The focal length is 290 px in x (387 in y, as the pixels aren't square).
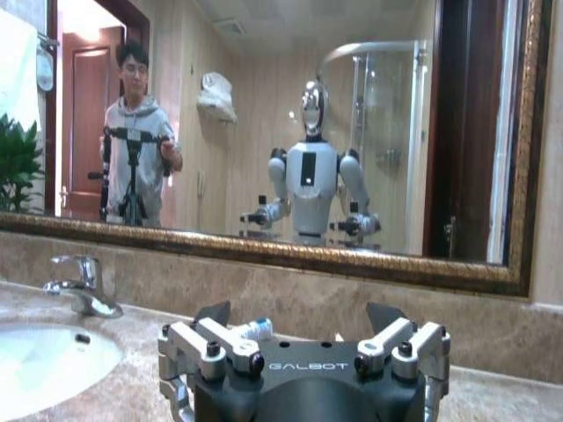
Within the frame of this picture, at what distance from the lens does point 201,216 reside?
280.3 centimetres

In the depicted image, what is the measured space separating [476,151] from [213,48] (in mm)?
2436

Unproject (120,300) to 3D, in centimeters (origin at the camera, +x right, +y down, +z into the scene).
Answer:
(-47.8, 17.8, 84.1)

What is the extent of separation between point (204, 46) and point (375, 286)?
2.64 meters

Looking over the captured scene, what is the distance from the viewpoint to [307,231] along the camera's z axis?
159.1 centimetres

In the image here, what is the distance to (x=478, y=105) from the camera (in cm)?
137.0

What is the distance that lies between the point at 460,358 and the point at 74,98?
2.94 m

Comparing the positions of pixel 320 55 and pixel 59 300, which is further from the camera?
pixel 320 55

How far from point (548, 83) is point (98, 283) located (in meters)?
1.11

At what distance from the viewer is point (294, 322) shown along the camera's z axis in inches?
28.36

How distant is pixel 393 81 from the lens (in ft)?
7.89

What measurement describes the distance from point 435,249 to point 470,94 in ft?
2.15

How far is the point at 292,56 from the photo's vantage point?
3.22 metres

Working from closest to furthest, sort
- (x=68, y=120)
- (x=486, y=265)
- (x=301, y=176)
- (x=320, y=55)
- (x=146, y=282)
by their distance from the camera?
(x=486, y=265) < (x=146, y=282) < (x=301, y=176) < (x=68, y=120) < (x=320, y=55)

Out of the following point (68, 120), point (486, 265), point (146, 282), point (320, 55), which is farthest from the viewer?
point (320, 55)

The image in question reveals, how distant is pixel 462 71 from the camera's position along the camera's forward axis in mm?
1551

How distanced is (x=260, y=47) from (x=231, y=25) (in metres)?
0.38

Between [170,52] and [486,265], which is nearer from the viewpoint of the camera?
[486,265]

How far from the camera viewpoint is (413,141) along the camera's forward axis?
2.20 m

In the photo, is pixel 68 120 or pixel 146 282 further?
pixel 68 120

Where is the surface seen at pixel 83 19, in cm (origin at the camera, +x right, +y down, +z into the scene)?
(-167.9, -125.6, 238.3)

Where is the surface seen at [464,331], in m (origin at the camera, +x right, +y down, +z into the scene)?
(0.401, 0.185, 0.632)

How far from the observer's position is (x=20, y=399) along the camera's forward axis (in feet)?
1.65
